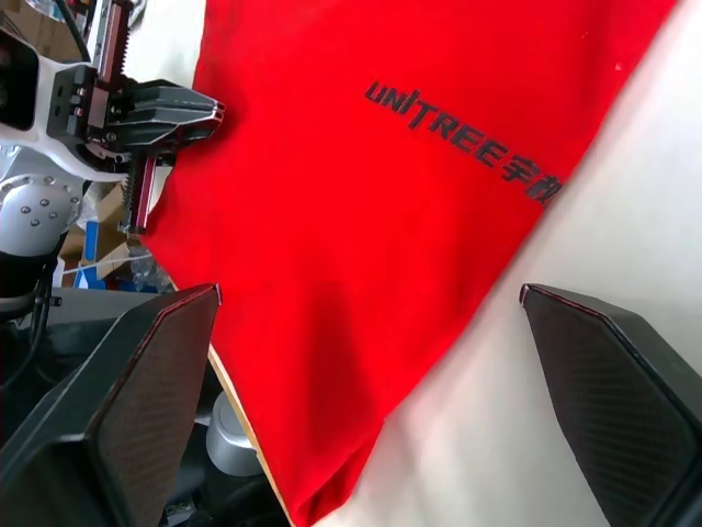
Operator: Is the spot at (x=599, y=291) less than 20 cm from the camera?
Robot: yep
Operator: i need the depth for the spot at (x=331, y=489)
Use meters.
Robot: 0.129 m
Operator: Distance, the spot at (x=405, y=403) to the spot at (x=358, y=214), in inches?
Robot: 2.3 in
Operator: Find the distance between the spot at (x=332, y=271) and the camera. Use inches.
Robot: 5.5 in
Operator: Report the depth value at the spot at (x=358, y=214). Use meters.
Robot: 0.138 m
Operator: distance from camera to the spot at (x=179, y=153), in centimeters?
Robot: 25.7 cm
